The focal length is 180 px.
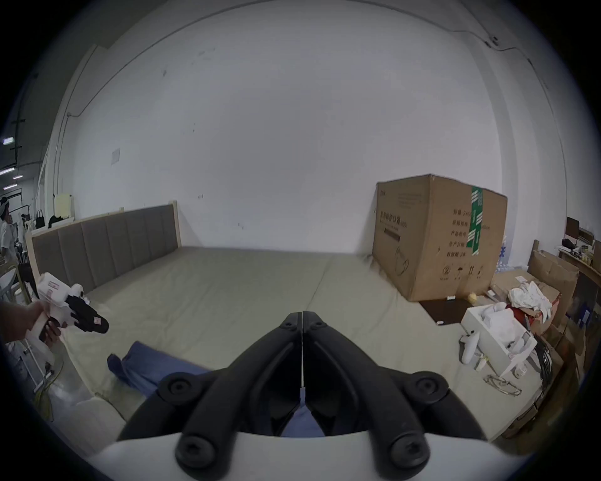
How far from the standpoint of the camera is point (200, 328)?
0.442 meters

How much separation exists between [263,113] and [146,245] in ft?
3.926

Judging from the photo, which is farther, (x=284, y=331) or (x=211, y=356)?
(x=211, y=356)

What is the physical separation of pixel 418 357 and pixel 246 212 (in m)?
1.214

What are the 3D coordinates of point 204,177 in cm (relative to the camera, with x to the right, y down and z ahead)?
(-71.9, -47.2, 115.5)

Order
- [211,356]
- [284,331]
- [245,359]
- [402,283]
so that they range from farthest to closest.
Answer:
[402,283], [211,356], [284,331], [245,359]

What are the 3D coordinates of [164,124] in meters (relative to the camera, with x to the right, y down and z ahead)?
(-1.210, -1.041, 1.048)

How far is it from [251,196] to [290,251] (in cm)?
46.6

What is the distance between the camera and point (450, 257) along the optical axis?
53.5cm

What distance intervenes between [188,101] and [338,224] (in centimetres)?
160.5

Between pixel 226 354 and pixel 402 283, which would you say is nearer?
pixel 226 354

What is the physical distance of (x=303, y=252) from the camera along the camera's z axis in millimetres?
1193

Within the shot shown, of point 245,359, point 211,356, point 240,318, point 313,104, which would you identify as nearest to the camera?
point 245,359

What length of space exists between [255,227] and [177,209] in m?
0.722

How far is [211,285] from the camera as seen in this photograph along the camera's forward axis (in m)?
0.704

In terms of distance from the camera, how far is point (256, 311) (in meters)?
0.560

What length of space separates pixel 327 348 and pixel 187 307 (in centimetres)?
65.1

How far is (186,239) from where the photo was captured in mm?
1294

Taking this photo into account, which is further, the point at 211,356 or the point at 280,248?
the point at 280,248

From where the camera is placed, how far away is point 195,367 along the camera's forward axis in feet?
1.001

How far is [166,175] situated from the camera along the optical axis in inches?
46.01

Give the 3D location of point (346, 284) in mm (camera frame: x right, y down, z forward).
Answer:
(207, 194, 764)

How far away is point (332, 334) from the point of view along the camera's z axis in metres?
0.080
